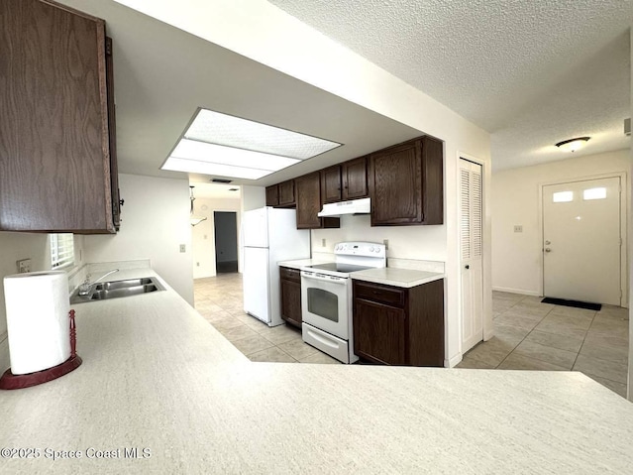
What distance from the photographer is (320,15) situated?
1.24m

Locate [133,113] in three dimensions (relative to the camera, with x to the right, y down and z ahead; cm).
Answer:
(-111, -75, 156)

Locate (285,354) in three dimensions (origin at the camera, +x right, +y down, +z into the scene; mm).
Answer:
(-318, 1216, 2677)

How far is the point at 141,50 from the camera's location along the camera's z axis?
1.04 metres

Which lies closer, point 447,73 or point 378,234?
point 447,73

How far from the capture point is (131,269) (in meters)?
3.00

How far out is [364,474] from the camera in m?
0.45

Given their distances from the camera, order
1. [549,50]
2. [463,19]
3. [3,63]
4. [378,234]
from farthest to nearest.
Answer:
[378,234] > [549,50] > [463,19] > [3,63]

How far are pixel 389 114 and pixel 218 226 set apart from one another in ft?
31.6

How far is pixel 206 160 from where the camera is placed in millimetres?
2561

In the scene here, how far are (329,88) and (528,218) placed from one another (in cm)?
499

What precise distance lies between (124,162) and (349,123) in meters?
2.24

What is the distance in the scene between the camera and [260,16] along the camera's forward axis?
1.14 metres

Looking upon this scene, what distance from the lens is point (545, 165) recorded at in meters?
4.43

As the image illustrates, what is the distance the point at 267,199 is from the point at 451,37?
3.25 m

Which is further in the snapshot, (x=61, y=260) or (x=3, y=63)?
(x=61, y=260)

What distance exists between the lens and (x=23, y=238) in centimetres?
110

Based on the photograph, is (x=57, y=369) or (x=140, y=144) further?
(x=140, y=144)

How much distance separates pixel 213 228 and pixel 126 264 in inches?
177

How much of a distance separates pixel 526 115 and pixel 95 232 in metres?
3.36

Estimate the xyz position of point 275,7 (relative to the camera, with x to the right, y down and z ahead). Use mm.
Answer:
(-187, -1061, 1191)

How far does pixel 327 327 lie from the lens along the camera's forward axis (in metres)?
2.62

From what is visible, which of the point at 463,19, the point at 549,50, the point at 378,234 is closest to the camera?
the point at 463,19
